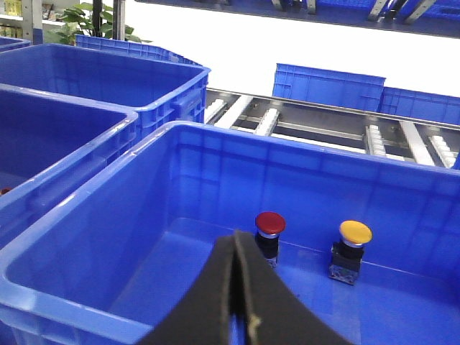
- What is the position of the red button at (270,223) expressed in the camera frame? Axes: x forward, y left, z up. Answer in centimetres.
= (43.0, -4.6, -7.1)
